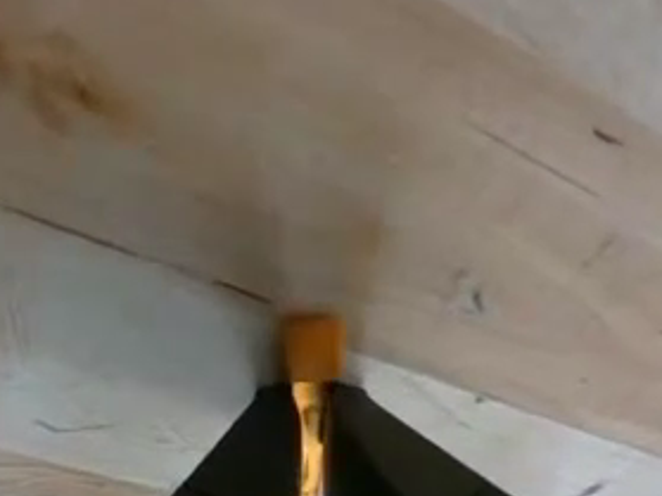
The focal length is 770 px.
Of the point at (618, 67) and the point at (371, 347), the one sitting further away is the point at (371, 347).
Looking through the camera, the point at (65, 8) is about 0.06 m away.
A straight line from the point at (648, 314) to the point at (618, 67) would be 0.03 m long.
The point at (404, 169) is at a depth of 0.08 m.
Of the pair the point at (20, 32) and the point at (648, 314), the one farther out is the point at (648, 314).
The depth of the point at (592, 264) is 0.09 m.
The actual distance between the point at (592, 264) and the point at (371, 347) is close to 0.03 m.
